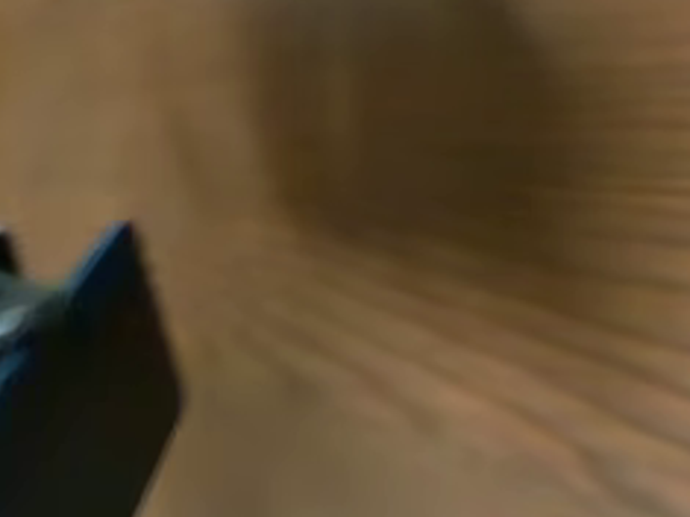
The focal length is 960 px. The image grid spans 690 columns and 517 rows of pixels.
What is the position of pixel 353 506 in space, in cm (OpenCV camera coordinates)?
(0.3, 9.5, 38.1)

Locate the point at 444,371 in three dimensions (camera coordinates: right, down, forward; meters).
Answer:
(0.035, 0.039, 0.343)

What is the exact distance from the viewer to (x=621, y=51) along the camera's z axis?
0.285 meters

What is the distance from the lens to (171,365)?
33.7cm

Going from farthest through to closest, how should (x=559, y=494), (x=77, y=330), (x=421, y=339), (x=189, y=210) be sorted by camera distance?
(x=189, y=210) > (x=421, y=339) > (x=559, y=494) > (x=77, y=330)

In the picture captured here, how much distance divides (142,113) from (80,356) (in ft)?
1.055

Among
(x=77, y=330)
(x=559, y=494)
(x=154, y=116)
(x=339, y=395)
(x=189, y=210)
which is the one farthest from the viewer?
(x=154, y=116)

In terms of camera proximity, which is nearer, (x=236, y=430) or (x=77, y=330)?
(x=77, y=330)

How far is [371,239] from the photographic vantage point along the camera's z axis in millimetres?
380

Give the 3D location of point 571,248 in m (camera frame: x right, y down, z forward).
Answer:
(0.070, -0.004, 0.299)

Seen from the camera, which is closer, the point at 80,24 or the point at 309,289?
the point at 309,289

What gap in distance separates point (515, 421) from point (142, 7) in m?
0.381

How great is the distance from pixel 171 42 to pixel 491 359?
0.308 meters

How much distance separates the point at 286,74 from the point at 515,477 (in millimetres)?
213

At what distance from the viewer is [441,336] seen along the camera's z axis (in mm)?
344

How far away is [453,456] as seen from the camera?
0.337 metres

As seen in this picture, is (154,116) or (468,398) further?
(154,116)

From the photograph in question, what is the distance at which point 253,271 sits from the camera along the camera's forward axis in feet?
1.478

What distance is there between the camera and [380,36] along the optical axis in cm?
38.2

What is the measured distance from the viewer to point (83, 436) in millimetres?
267

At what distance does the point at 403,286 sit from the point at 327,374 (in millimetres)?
60

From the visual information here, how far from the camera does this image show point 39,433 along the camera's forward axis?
243 mm

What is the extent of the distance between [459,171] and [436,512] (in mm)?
119
